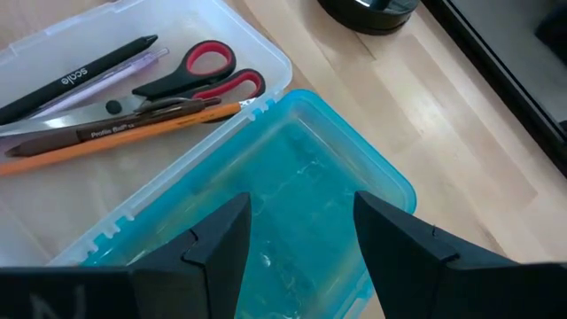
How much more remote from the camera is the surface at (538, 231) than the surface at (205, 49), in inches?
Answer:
About 1.5 inches further away.
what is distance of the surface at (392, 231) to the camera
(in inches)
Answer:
Estimated at 3.1 inches.
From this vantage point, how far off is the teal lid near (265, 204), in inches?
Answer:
Somewhere near 8.6 inches.
